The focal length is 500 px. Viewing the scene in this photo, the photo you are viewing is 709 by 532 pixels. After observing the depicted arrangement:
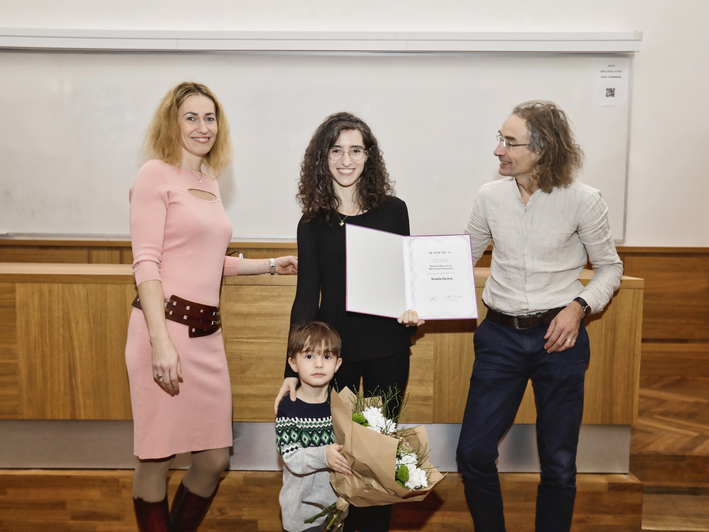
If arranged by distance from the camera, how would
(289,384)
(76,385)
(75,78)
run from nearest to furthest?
(289,384) < (76,385) < (75,78)

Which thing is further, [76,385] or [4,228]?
[4,228]

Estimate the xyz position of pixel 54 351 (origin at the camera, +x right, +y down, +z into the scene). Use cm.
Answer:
(-135, 39, 220)

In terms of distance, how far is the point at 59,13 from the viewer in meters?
3.64

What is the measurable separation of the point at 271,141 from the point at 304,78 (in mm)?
529

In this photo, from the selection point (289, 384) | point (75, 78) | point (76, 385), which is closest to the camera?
point (289, 384)

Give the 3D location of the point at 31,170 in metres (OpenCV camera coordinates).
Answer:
(-2.46, -0.73, 3.72)

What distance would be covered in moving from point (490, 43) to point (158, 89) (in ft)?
8.17

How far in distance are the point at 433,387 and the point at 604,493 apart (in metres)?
0.96

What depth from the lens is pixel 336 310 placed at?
167 cm

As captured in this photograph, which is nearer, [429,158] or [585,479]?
[585,479]

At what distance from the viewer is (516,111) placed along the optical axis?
1798 millimetres

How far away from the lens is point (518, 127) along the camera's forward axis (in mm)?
1751

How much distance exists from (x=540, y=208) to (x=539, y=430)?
816mm

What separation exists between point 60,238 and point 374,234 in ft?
10.3

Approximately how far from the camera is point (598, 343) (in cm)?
225

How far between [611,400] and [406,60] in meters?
2.70

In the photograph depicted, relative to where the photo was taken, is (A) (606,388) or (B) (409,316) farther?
(A) (606,388)

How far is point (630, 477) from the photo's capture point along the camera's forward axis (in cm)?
240

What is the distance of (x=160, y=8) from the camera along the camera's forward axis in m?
3.66

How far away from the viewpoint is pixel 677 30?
3.80 meters

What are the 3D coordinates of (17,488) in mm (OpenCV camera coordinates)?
(-1580, 1042, 2289)

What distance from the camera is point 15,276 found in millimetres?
2160
